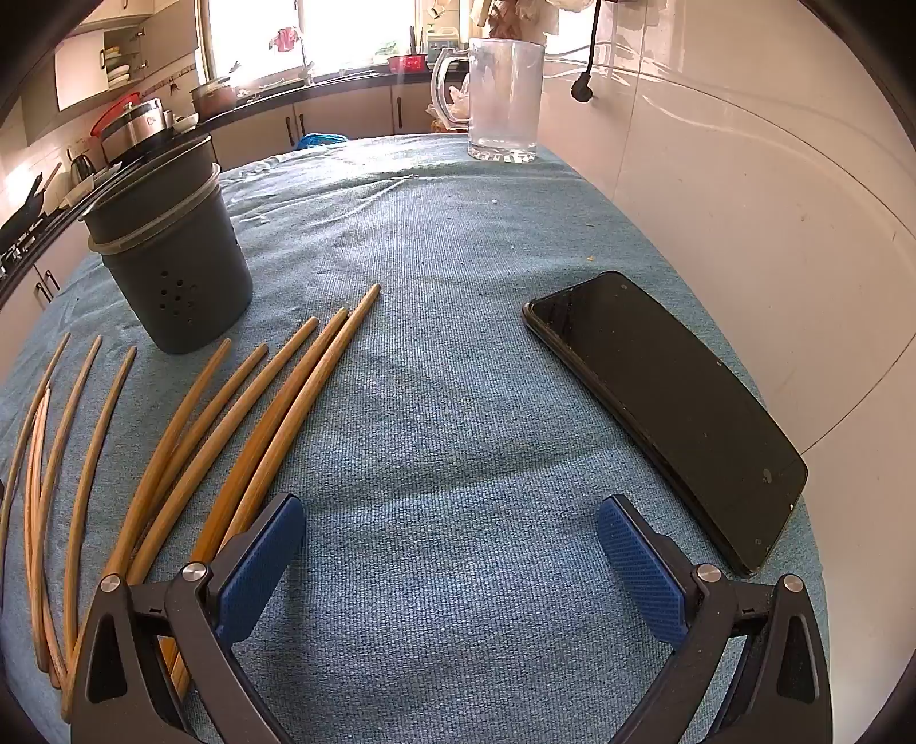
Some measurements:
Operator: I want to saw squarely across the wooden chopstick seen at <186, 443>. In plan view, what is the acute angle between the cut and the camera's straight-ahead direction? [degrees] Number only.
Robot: 70
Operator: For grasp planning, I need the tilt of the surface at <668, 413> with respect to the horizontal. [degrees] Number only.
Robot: 3
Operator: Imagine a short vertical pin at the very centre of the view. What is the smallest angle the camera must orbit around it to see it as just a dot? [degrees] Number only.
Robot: 39
